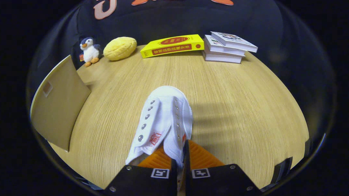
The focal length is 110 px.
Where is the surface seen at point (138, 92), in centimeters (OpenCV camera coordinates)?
(-9.4, -1.5, 26.8)

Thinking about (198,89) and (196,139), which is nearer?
(196,139)

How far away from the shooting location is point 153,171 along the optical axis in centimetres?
6.5

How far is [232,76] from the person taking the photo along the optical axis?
305 mm

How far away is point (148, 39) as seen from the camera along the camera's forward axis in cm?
59.1

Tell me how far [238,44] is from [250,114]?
1.002 ft

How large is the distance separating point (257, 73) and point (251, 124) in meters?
0.283

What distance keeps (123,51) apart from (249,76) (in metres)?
0.533

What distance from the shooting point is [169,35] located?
1.826 feet

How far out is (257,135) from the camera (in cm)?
16.2

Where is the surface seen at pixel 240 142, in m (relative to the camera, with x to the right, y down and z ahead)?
(0.128, 0.101, 0.159)

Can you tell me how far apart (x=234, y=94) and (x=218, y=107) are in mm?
77

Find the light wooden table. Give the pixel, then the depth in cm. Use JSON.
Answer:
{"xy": [244, 107], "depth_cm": 21.7}

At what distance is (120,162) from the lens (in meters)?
0.145

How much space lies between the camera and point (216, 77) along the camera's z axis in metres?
0.298

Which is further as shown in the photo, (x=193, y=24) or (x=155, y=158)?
(x=193, y=24)

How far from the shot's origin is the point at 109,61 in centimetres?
45.0

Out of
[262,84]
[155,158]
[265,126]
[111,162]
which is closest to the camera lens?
[155,158]

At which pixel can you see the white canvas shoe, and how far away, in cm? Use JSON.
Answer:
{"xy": [161, 120], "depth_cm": 13.6}

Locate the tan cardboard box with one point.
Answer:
(57, 104)
